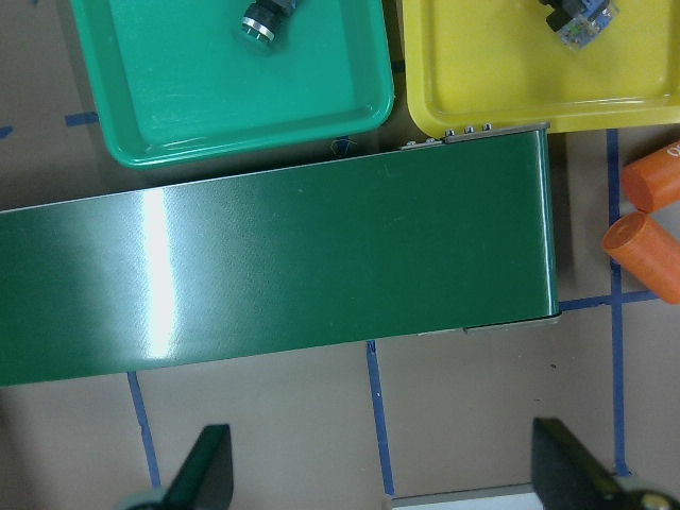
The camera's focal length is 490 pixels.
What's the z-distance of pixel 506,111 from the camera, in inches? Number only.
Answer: 17.0
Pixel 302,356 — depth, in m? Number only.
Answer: 0.488
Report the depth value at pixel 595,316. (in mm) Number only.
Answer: 473
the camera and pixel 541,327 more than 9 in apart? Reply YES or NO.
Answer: YES.
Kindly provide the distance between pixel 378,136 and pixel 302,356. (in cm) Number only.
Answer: 22.5
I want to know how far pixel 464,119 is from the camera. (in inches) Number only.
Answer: 16.7
